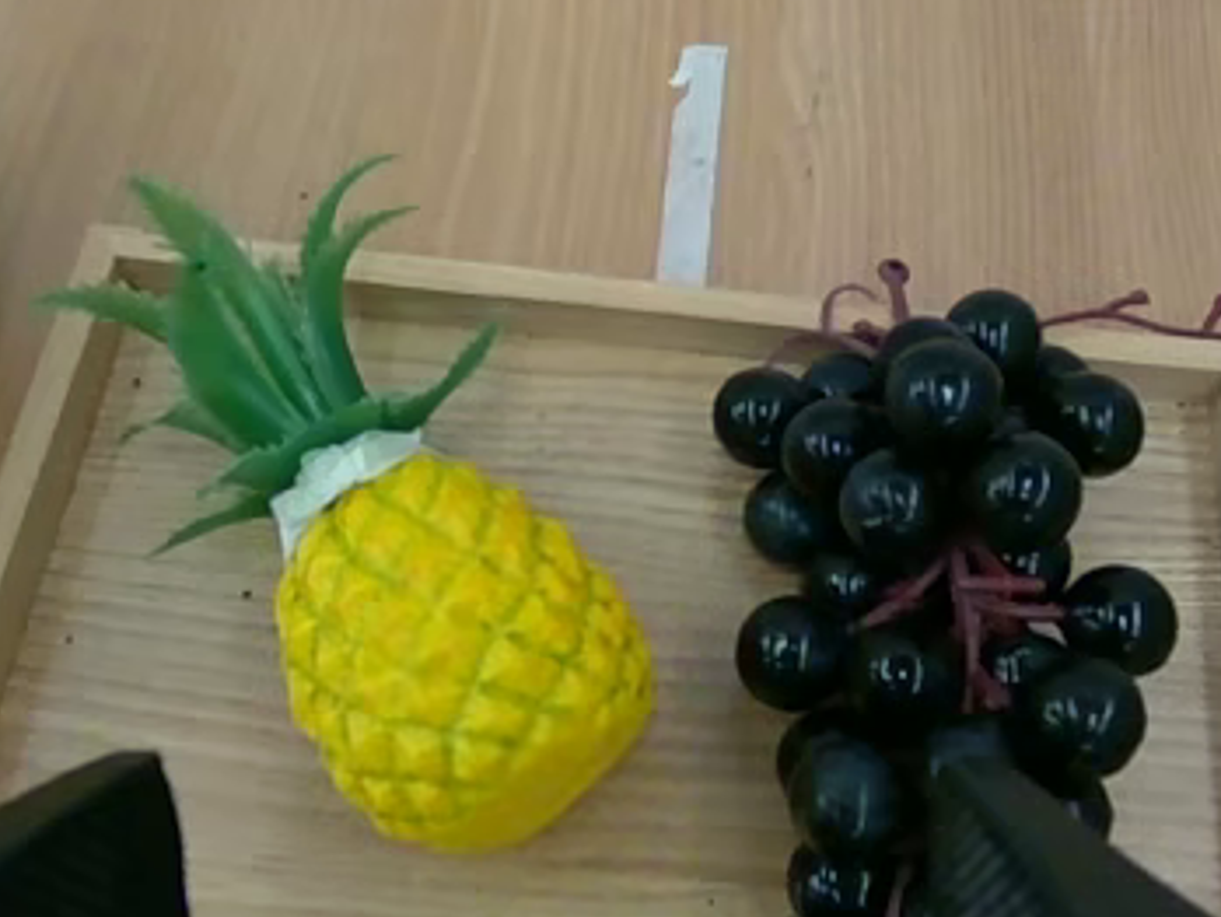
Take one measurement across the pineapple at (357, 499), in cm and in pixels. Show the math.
Physical size ≈ 11.9 cm
Edges: (229, 233), (521, 838)
Size in the image = √((521 − 229)² + (838 − 233)²) = 672 px
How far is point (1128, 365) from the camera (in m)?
0.297
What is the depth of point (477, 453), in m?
0.293
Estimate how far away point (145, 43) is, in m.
0.353
